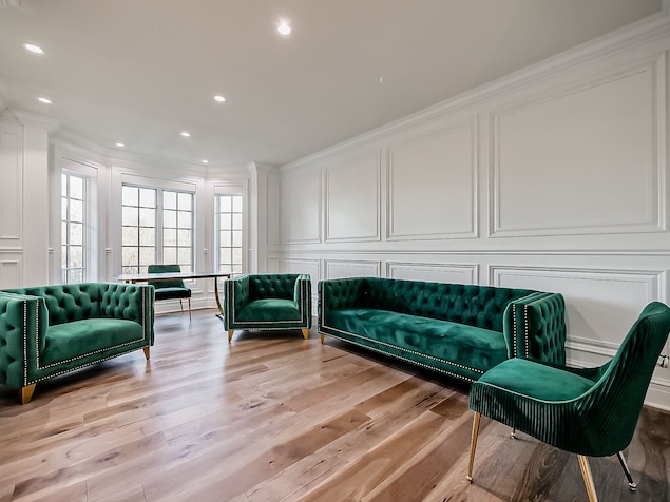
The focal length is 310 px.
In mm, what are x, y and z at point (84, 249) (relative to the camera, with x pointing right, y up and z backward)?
(-3826, 22, -4814)

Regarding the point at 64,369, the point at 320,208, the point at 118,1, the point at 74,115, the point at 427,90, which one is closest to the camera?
the point at 118,1

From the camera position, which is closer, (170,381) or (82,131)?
(170,381)

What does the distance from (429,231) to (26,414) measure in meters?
3.72

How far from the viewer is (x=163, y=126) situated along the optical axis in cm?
403

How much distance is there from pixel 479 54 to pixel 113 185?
5.38m

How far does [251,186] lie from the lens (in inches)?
234

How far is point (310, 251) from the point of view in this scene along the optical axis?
5.34 metres

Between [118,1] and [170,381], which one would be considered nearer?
[118,1]

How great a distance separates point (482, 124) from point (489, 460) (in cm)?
288

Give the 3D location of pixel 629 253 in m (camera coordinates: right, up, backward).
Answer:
(2.16, -0.02, -2.31)

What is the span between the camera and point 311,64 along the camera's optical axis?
2706mm

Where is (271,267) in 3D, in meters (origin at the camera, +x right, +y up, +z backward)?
(-1.20, -0.31, -5.97)

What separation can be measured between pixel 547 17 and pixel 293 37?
1.78 m

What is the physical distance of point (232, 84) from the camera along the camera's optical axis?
9.95 ft

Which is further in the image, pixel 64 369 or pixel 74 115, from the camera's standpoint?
pixel 74 115

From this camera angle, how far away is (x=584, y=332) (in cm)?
252

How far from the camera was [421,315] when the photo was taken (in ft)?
11.0

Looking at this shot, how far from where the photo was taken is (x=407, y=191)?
152 inches

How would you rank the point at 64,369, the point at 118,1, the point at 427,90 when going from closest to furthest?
the point at 118,1
the point at 64,369
the point at 427,90

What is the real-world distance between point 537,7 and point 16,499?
153 inches

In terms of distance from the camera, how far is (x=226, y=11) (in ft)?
6.89

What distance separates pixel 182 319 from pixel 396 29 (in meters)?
4.79
